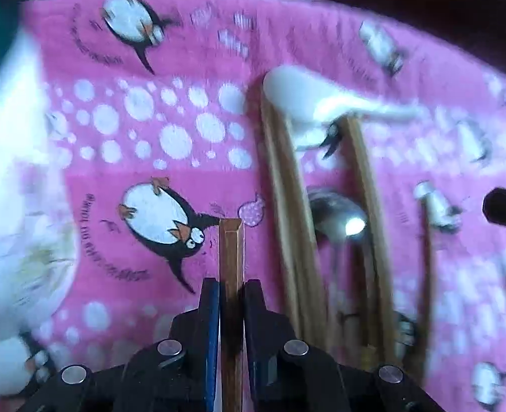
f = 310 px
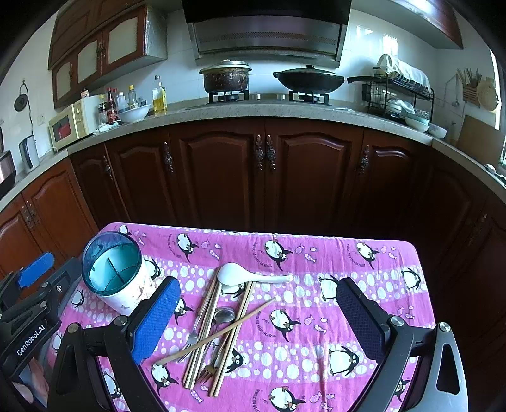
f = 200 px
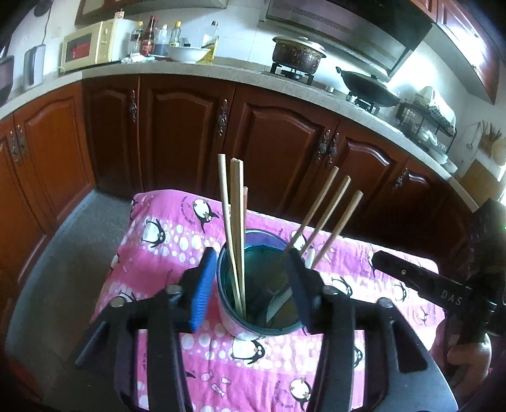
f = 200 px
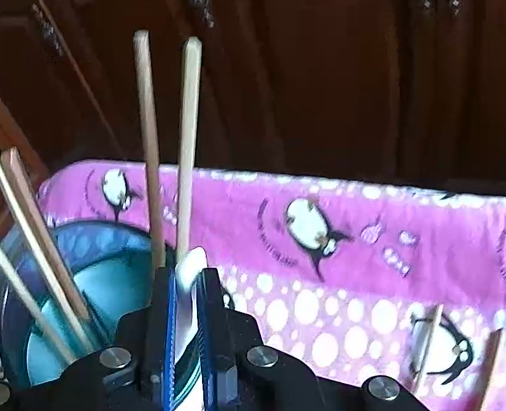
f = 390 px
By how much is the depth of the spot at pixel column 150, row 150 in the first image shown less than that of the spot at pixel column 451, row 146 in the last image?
58.0 centimeters
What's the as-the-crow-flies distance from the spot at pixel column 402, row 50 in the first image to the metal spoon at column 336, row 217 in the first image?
Around 17.5 centimeters
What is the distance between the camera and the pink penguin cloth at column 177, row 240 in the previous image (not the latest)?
Around 32.5 centimeters
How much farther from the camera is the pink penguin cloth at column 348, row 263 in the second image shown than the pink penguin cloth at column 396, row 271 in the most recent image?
7.6 centimeters
